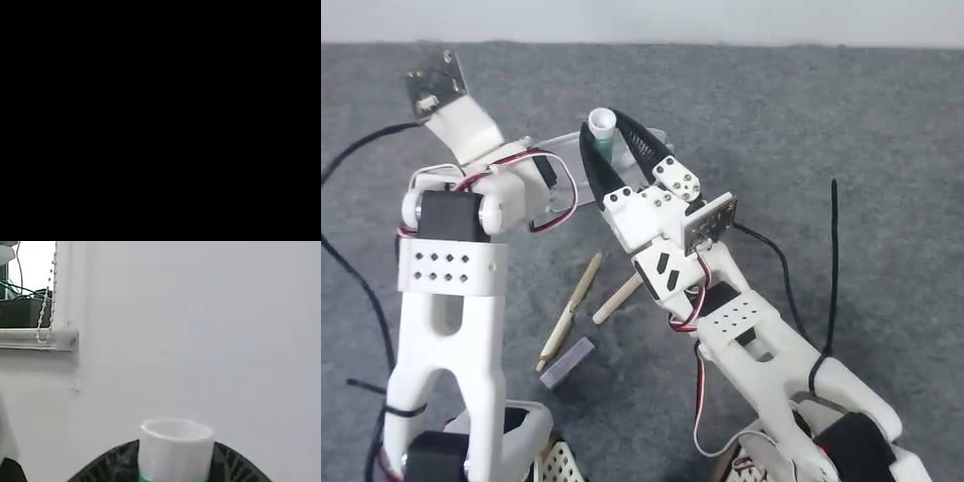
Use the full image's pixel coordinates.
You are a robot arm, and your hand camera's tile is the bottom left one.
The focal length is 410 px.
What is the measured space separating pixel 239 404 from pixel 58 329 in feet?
1.013

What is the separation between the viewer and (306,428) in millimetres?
402

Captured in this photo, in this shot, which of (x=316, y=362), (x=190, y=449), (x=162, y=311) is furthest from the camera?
(x=162, y=311)

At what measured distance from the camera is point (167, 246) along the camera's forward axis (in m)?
0.515

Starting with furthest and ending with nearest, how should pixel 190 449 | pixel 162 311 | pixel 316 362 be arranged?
1. pixel 162 311
2. pixel 316 362
3. pixel 190 449

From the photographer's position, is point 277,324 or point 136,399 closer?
point 277,324

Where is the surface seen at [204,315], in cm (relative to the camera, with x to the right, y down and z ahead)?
(5.1, -5.4, 48.3)

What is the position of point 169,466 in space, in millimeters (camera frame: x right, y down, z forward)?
(2, 28, 110)

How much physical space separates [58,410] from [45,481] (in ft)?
0.381

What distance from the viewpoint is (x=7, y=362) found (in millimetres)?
725

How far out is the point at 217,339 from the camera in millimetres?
472

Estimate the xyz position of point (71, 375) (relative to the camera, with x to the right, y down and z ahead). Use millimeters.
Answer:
(-131, 21, 630)

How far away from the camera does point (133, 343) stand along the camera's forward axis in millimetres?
553

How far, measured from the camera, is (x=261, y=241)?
0.434 metres

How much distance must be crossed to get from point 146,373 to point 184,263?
0.147 m

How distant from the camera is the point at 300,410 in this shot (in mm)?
407

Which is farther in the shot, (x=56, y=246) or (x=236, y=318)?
(x=56, y=246)

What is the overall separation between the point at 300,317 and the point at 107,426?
30.6 centimetres

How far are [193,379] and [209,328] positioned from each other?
6.5cm

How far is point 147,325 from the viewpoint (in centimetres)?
53.7

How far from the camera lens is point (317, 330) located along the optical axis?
39.7 cm

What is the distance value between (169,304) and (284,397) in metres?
0.186

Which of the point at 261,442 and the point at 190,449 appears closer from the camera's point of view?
the point at 190,449
